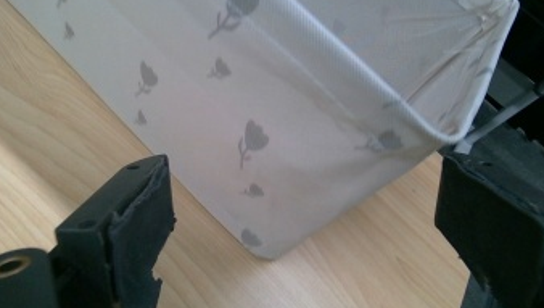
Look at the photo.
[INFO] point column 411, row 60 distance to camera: 406 millimeters
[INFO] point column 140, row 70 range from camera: 247 millimeters
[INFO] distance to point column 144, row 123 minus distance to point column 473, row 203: 206 millimeters
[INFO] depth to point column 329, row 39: 153 millimeters
